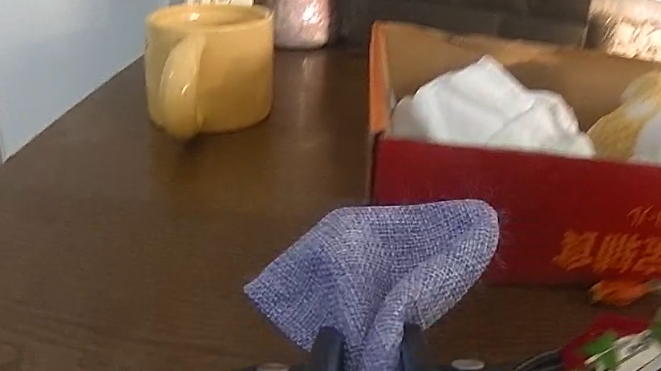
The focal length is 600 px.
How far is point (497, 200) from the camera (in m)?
0.251
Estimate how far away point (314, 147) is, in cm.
40.5
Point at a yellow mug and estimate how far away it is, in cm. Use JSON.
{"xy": [207, 80], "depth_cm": 38.8}
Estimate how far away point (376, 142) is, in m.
0.243
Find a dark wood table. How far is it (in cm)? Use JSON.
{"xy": [53, 267], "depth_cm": 26.1}
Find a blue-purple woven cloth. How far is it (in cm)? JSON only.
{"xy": [383, 256], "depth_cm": 15.1}
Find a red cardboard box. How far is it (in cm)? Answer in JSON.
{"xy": [639, 219], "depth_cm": 25.5}
